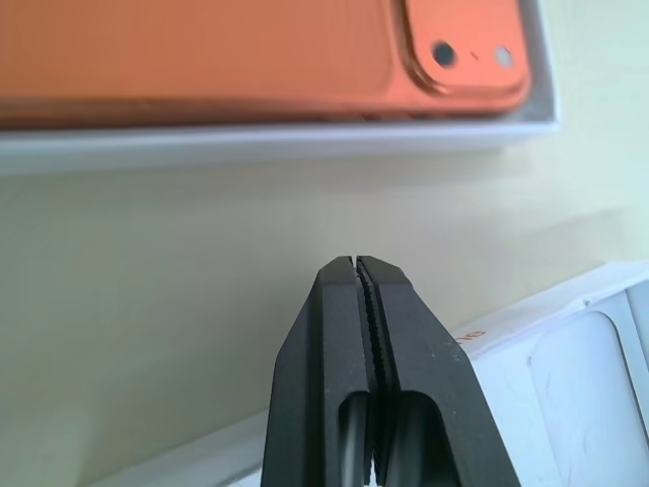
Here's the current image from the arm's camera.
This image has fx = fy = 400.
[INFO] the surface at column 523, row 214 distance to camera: 13.7 centimeters.
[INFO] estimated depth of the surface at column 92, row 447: 8.4 centimeters.
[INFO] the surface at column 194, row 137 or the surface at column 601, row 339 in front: The surface at column 194, row 137.
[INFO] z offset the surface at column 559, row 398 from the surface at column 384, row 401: 5.7 centimeters.
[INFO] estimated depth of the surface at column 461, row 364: 6.4 centimeters.
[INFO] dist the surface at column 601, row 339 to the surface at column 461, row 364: 10.1 centimeters.
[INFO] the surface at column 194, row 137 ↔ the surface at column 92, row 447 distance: 6.9 centimeters.
